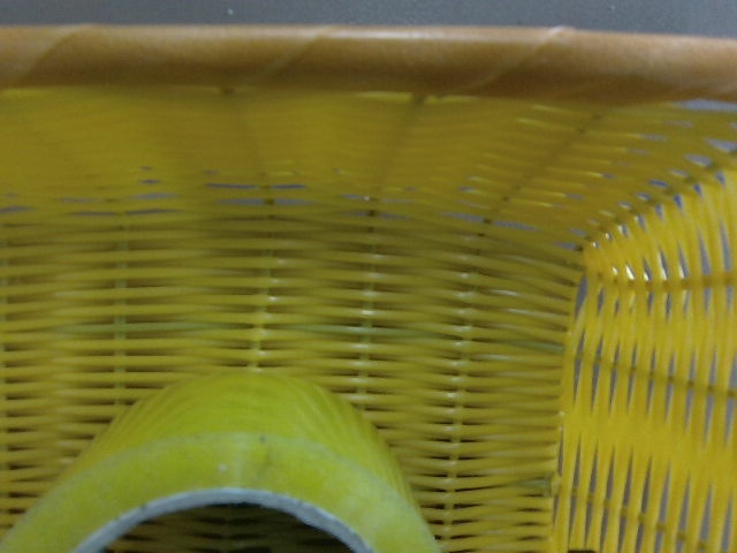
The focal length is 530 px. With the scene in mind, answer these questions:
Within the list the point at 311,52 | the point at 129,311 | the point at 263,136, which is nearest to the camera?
the point at 311,52

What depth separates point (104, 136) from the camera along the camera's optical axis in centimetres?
12.0

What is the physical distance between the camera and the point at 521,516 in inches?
6.66

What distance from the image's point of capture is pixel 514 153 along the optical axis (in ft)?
0.42

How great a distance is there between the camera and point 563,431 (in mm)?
168

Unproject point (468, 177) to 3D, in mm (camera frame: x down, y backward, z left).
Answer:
(-26, -141, -26)

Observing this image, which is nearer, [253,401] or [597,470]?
[253,401]

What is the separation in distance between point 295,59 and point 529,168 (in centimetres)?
6.6

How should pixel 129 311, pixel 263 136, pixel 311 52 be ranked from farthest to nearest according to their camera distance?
pixel 129 311
pixel 263 136
pixel 311 52

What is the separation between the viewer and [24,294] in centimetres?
15.7

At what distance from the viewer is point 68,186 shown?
0.14m

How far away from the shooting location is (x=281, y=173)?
0.14 metres

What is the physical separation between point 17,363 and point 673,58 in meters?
0.19

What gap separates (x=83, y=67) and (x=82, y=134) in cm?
2.4

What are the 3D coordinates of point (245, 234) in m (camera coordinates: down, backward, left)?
(-0.012, -0.159, 0.037)

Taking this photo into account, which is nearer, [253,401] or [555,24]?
[253,401]

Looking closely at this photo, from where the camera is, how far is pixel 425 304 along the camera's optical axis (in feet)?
0.53

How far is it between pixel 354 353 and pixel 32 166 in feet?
0.33

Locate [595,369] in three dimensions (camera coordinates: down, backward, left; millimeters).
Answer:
(29, -162, -69)

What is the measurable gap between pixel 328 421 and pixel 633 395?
87 mm

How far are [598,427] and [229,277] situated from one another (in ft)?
0.39

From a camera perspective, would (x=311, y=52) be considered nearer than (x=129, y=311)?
Yes

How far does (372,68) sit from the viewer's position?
10.0 centimetres
